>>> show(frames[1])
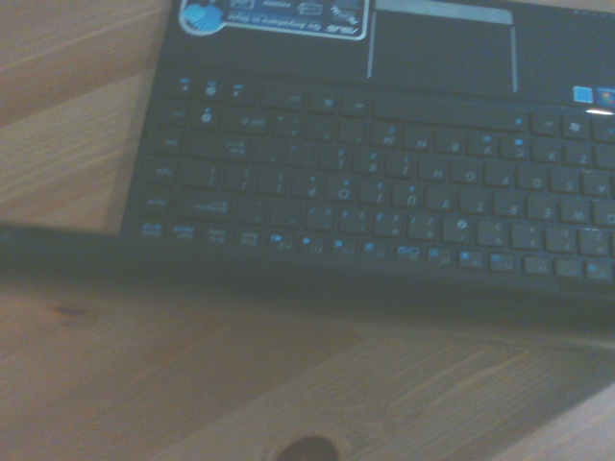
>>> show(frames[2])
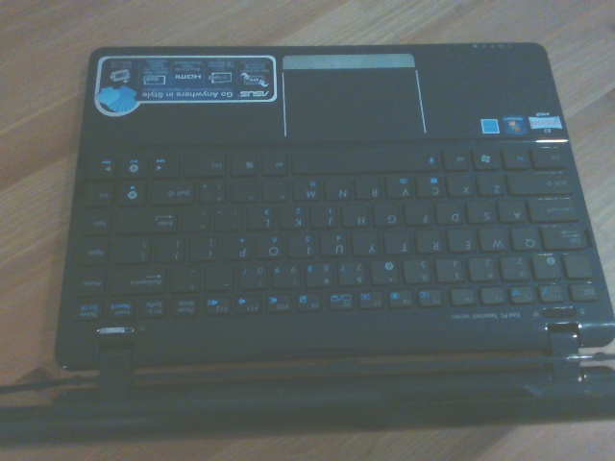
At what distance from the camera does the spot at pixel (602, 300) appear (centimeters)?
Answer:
About 32.4cm.
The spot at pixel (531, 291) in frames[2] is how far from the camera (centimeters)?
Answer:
About 32.4cm.
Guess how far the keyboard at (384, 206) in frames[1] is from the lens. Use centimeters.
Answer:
About 31.5cm.
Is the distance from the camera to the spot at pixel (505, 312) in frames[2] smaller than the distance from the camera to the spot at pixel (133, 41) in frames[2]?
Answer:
Yes.
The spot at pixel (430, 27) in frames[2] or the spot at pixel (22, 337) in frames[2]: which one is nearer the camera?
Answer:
The spot at pixel (22, 337) in frames[2].
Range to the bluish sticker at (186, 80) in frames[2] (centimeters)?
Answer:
About 36.5cm.
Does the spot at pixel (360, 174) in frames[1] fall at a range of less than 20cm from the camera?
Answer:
No.
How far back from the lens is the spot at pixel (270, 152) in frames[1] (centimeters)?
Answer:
About 32.3cm.
